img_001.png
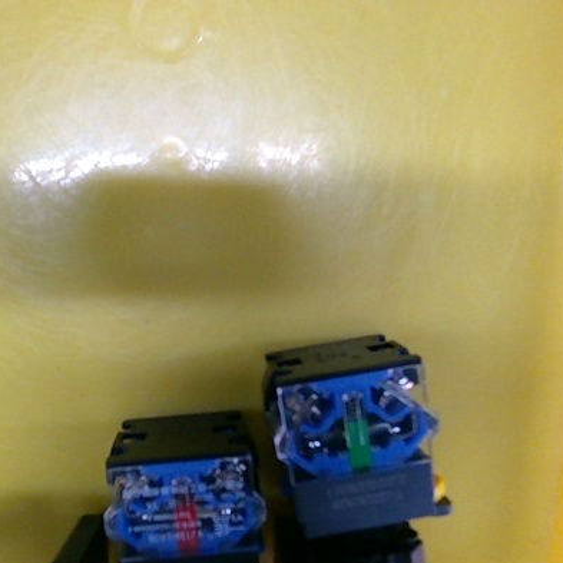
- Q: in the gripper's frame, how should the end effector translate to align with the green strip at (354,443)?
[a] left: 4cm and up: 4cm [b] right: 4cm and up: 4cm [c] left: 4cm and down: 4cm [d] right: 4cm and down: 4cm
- b
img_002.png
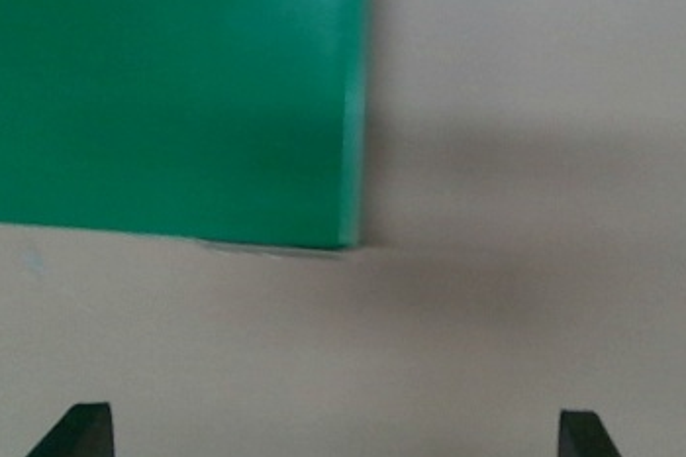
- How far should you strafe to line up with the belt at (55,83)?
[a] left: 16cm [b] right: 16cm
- a
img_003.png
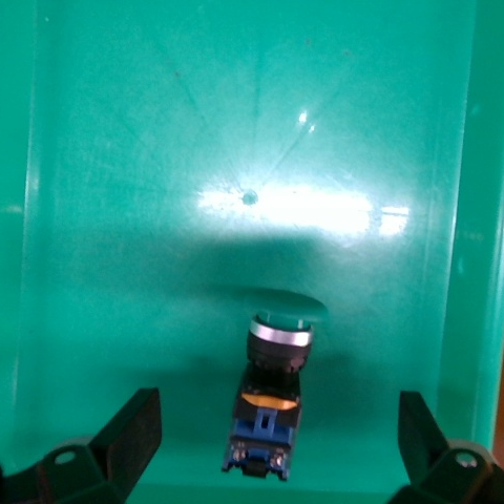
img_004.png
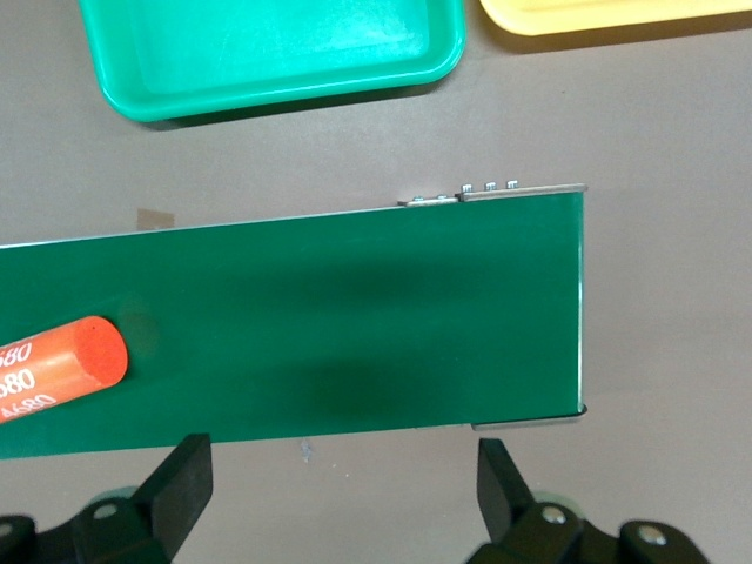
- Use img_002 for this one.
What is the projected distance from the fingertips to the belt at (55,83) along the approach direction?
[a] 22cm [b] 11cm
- a
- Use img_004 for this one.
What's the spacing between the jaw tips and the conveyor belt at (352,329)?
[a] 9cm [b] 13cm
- b
